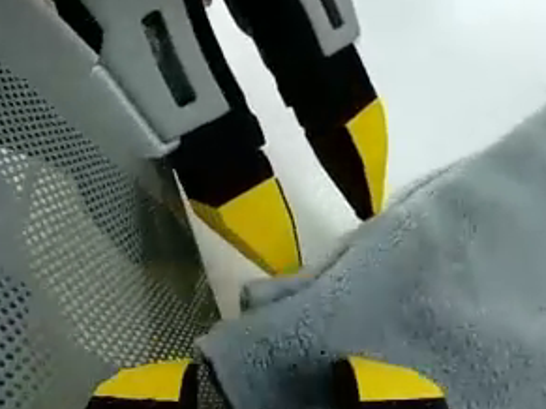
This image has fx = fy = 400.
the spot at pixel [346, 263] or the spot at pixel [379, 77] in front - The spot at pixel [346, 263]
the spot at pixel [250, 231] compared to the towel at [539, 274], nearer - The spot at pixel [250, 231]
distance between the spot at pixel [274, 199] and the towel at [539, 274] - 12 centimetres
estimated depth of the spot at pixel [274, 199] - 12 centimetres
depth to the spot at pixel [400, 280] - 14 centimetres
